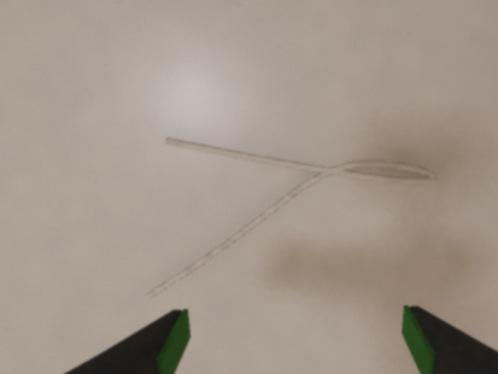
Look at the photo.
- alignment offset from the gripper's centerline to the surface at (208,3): left 73 mm, then up 164 mm
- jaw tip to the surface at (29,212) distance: 328 mm
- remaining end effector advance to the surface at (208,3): 237 mm
